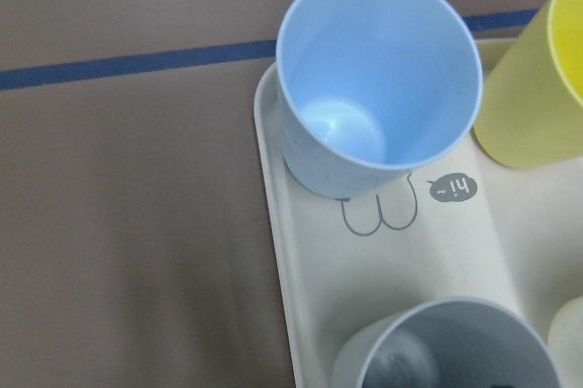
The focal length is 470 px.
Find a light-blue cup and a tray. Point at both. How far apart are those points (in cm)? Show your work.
Light-blue cup: at (380, 76), depth ~ 22.0 cm
Tray: at (526, 240), depth ~ 26.2 cm
Difference across the image ~ 11.6 cm
Depth difference = 26.2 - 22.0 = 4.2 cm
Straight-line distance = sqrt(difference across the image**2 + depth difference**2) = sqrt(11.6**2 + 4.2**2) = 12.3 cm
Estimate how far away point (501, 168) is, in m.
0.27
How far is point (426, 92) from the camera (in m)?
0.20
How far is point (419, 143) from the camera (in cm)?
20.6
